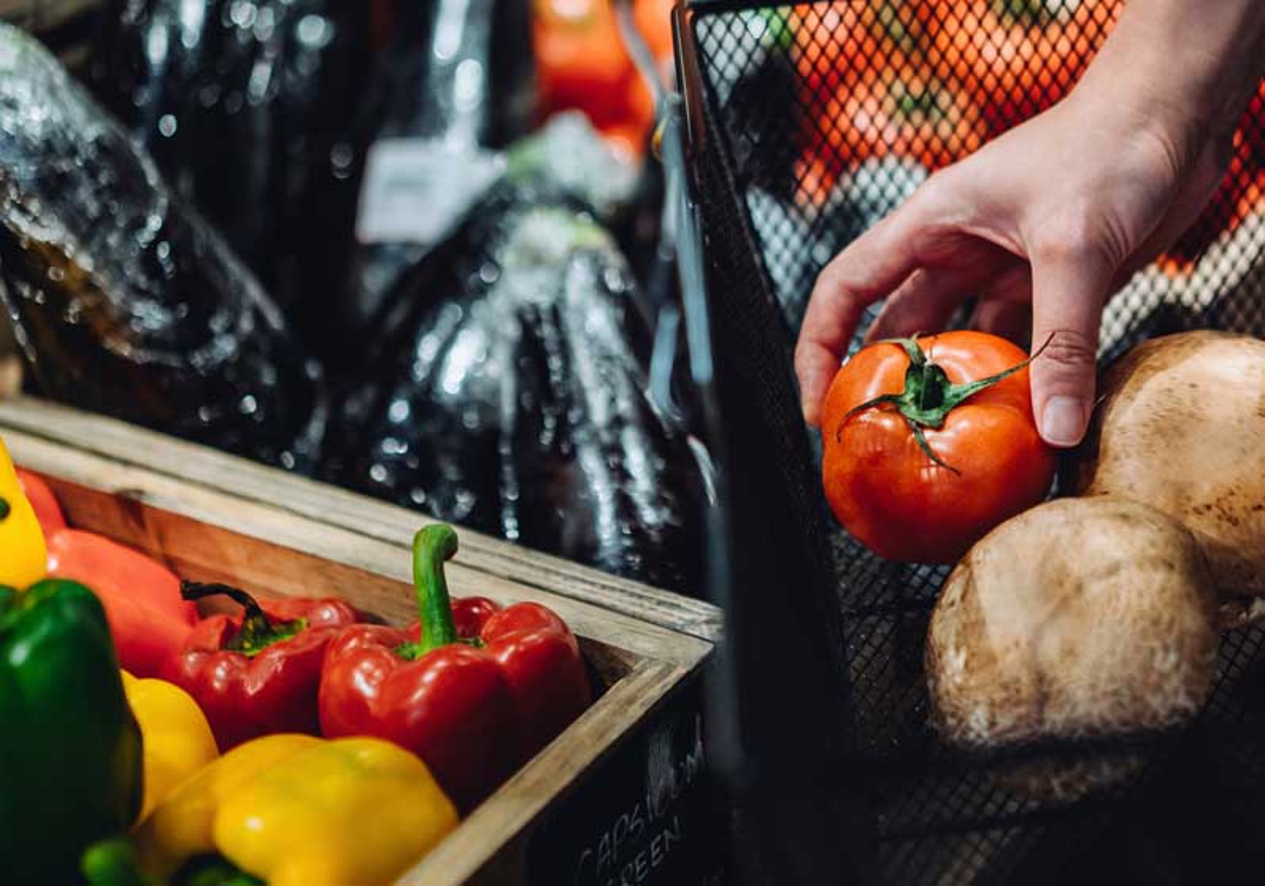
- 0.2 meters of clearance, enough for the tomato seen at (962, 446)? Write 1 for yes and 0 for no.
- 1
- To pick up the bell pepper seen at (457, 680), how wide is it across?
- 0.085 meters.
- Does the brown mushroom seen at (1073, 634) surpass 0.062 meters in width? Write 1 for yes and 0 for no.
- 1
- Guess how far the bell pepper seen at (457, 680) is from the lens.
- 0.585 meters.
